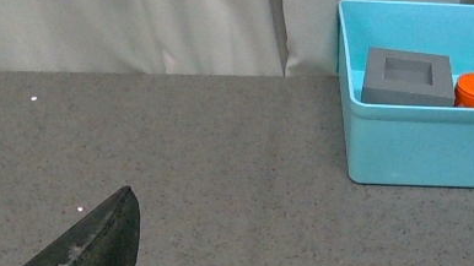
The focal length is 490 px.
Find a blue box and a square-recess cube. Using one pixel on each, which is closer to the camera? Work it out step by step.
Blue box: at (403, 145), depth ≈ 45.4 cm
Square-recess cube: at (403, 77), depth ≈ 51.4 cm
Depths: 45.4 < 51.4
Answer: blue box
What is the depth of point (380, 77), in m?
0.497
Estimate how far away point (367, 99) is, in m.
0.487
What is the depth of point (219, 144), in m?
0.543
